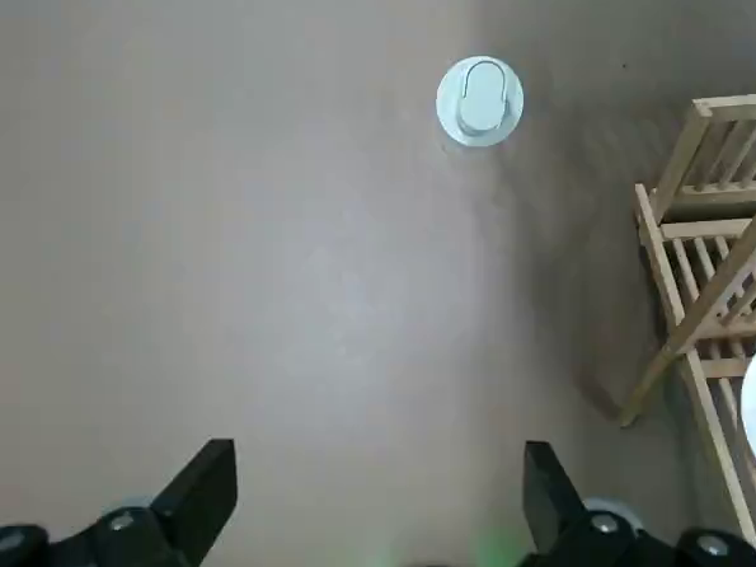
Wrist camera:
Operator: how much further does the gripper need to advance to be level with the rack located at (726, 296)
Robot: 232 mm
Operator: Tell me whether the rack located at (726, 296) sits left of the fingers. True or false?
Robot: False
